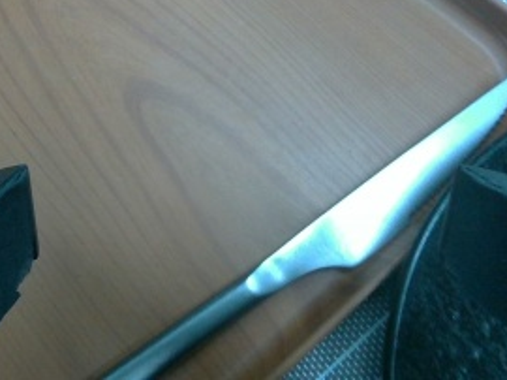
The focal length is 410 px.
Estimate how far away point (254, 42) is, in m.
0.171
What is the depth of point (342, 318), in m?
0.143
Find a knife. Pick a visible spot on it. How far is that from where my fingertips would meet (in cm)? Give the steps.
Where the fingertips would meet: at (230, 177), depth ≈ 11.2 cm
Knife: at (363, 221), depth ≈ 14.4 cm
Ahead = object depth - fingertip depth = 14.4 - 11.2 = 3.2 cm
Right of the fingertips ≈ 5.0 cm
Down from the fingertips ≈ 1.7 cm
Total distance = √(ahead² + right² + down²) = √(3.2² + 5.0² + 1.7²) = 6.2 cm
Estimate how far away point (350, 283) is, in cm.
14.0
